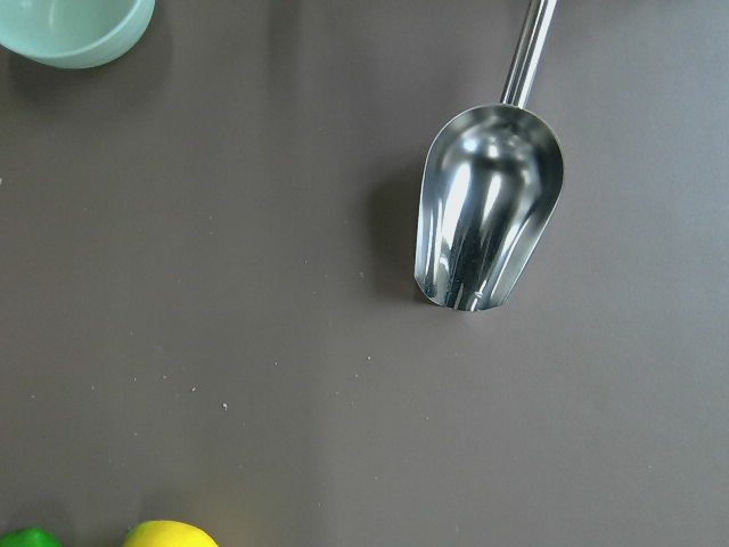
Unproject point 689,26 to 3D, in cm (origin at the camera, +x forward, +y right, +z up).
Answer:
(41.3, 25.5, 19.3)

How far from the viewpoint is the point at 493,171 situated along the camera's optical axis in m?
0.381

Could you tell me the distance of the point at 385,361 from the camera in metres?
0.393

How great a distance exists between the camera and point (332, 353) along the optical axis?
1.294ft

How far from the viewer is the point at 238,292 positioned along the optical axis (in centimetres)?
40.2

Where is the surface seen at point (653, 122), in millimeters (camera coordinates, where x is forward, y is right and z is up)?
(406, 222, 115)

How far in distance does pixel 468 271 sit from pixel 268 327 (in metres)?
0.155

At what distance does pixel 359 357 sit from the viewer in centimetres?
39.4

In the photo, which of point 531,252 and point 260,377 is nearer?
point 531,252

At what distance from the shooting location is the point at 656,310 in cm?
39.0

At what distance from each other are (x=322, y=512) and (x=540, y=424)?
0.171m

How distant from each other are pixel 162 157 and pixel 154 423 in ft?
0.670

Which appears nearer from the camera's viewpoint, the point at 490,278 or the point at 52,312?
the point at 490,278

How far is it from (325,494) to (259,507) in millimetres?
49

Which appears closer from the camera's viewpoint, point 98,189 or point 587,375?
point 587,375

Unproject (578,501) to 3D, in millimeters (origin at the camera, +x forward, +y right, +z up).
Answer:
(377, 152, -165)

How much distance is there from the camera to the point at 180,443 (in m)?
0.391

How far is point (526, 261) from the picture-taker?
0.371 metres

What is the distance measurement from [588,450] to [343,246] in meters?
0.233

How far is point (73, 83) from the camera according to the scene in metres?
0.425

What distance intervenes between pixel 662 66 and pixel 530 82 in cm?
12.9
